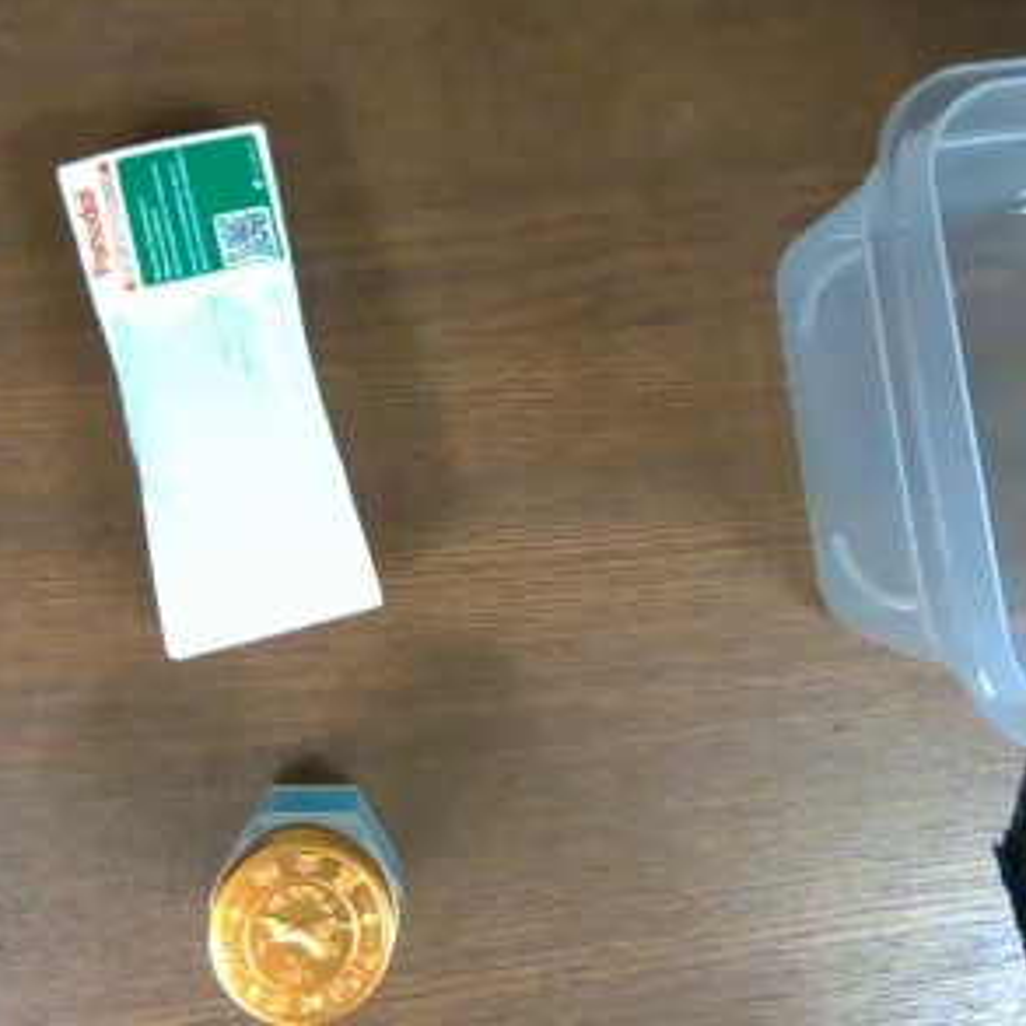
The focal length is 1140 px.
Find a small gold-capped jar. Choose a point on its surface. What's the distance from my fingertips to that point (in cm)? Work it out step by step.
Where the fingertips would meet: at (463, 801), depth: about 9.5 cm
Small gold-capped jar: at (309, 884), depth: about 23.5 cm
Ahead = object depth - fingertip depth = 23.5 - 9.5 = 14.0 cm
Right of the fingertips: about -3.3 cm
Down from the fingertips: about 6.7 cm
Total distance = sqrt(ahead^2 + right^2 + down^2) = sqrt(14.0^2 + (-3.3)^2 + 6.7^2) = 15.9 cm
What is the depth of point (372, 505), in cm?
29.8
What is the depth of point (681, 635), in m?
0.302
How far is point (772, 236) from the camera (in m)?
0.317
